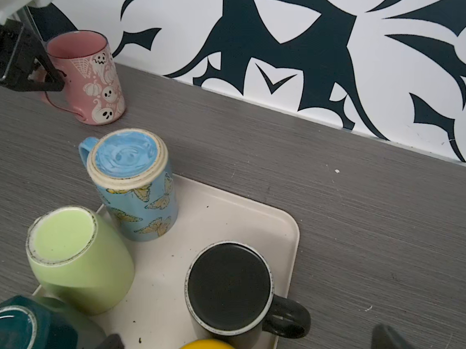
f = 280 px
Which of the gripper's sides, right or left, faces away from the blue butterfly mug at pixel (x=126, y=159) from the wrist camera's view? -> right
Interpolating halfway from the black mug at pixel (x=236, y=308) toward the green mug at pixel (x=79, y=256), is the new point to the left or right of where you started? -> left
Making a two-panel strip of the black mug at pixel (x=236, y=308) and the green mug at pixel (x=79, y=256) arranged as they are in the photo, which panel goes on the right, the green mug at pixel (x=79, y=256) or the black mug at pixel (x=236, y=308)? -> the black mug
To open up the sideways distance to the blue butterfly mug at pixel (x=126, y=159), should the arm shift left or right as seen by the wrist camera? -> right
